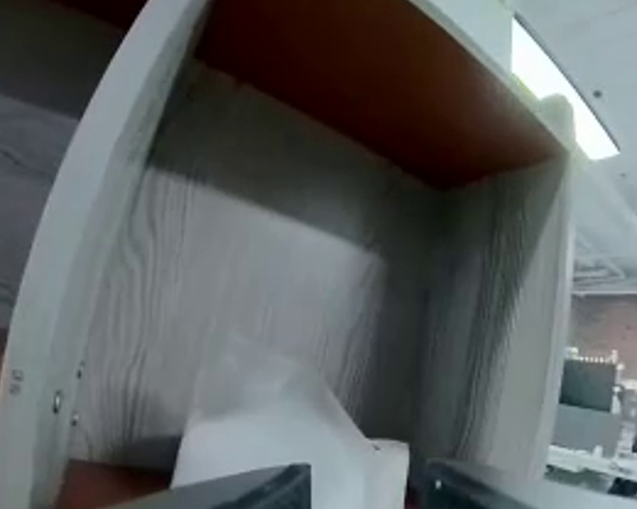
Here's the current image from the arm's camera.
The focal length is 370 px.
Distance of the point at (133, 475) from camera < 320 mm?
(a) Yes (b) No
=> a
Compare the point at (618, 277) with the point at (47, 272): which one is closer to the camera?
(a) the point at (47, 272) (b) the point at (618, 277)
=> a
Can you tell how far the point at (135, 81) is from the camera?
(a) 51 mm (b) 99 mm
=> b
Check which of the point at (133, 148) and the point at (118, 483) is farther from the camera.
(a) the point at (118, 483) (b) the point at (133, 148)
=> a
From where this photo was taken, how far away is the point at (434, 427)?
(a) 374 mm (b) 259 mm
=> b
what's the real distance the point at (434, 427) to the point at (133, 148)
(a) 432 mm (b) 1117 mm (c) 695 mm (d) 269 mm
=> d
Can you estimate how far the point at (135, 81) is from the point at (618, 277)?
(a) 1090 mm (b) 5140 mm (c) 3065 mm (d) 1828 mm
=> b
